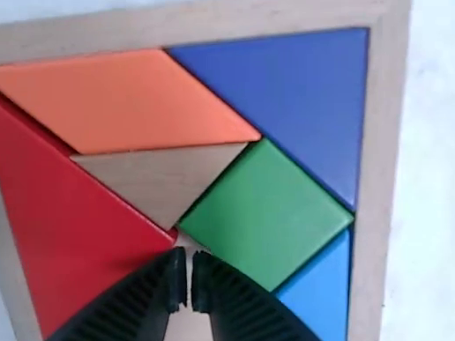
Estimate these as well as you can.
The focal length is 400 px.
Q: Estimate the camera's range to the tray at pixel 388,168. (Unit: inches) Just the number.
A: 4.2
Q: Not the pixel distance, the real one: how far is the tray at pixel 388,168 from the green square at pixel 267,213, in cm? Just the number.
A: 3.4
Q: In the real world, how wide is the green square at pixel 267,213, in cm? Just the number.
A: 3.5
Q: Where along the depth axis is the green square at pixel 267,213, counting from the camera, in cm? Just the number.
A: 11.1
